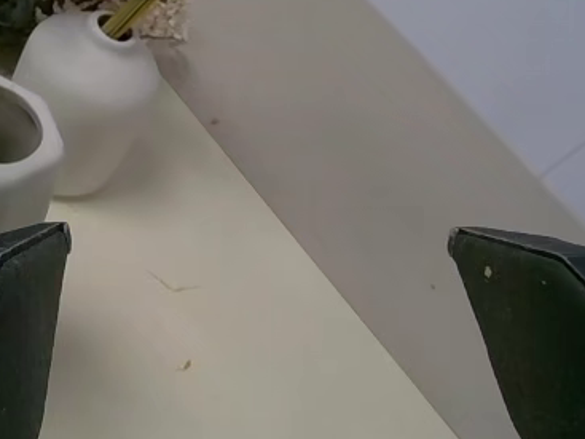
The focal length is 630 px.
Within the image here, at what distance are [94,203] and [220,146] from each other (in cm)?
13.2

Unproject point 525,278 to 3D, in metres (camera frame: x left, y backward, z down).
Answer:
(-0.030, -0.087, 0.008)

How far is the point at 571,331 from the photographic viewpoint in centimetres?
7.9

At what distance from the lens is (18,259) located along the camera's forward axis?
0.077m

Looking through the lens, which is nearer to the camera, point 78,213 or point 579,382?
point 579,382

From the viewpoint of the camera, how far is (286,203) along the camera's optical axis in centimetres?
48.2

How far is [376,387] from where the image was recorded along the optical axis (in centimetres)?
42.7

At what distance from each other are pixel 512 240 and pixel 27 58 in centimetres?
28.7

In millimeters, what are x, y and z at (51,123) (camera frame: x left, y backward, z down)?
(75, -189, -30)

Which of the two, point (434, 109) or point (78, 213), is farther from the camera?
point (434, 109)

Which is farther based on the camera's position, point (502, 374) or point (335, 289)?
point (335, 289)

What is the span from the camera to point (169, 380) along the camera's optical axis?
333 millimetres

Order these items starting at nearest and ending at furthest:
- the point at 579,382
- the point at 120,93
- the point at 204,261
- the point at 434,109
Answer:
the point at 579,382 → the point at 120,93 → the point at 204,261 → the point at 434,109

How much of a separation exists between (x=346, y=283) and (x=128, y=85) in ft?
0.740

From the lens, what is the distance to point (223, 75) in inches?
20.77

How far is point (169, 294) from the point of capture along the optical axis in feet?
1.206

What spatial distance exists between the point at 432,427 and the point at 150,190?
24.1cm

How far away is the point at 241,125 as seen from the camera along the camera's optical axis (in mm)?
505

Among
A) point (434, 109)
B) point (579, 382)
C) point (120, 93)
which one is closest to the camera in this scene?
point (579, 382)

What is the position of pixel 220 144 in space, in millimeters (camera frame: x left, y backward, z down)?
(55, -480, -58)

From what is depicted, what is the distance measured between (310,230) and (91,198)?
6.78 inches

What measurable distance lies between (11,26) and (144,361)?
214 mm

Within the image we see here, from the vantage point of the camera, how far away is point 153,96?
13.60 inches
